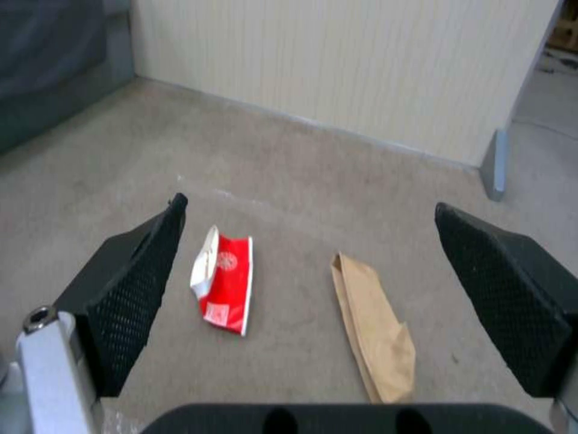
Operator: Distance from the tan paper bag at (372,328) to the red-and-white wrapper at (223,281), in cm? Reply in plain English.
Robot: Roughly 25.1 cm.
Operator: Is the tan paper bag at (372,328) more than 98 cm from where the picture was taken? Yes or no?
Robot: No
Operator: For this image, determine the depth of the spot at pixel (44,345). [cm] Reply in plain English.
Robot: Roughly 6.3 cm from the viewpoint.
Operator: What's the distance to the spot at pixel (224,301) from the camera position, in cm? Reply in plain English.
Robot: I'd say 47.6 cm.
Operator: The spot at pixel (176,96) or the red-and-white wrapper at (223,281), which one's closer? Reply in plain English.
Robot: I'd say the red-and-white wrapper at (223,281).
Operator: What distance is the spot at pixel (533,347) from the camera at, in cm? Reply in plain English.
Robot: Roughly 7.6 cm.
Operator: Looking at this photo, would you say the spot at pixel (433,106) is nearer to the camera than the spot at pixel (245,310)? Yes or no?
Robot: No
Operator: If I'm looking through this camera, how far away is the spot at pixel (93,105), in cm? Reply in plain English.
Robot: Looks like 90.5 cm.
